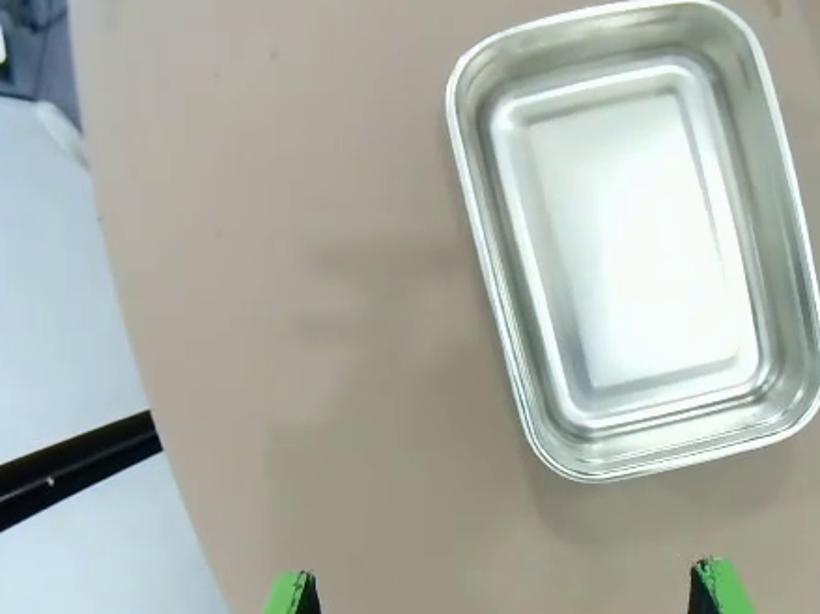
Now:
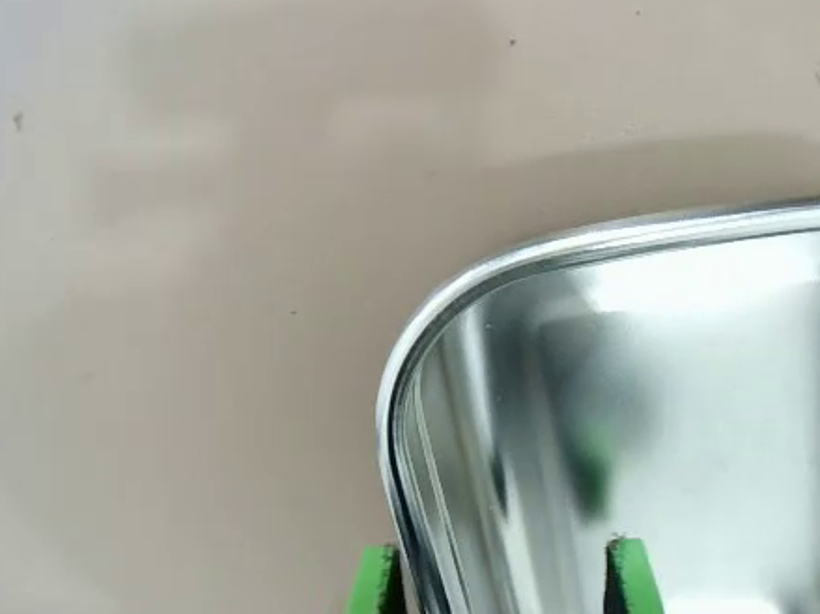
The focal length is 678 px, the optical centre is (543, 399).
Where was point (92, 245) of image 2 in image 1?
[310, 110]
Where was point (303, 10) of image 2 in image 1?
[416, 4]
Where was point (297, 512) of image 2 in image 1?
[405, 244]
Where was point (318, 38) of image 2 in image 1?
[423, 15]
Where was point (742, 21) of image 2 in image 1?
out of view
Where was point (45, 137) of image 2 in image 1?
[289, 62]
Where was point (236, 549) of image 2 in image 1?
[367, 274]
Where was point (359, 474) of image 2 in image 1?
[440, 217]
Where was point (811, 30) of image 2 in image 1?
out of view
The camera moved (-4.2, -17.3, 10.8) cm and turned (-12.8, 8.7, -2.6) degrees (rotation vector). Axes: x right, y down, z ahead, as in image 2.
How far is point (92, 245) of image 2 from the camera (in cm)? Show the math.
In image 1: (310, 110)
Lens distortion: too large to triangulate
Depth by eye: about 13.3 cm
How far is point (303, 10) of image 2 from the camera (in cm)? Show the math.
In image 1: (416, 4)
Lens distortion: too large to triangulate
Depth by eye: about 11.8 cm
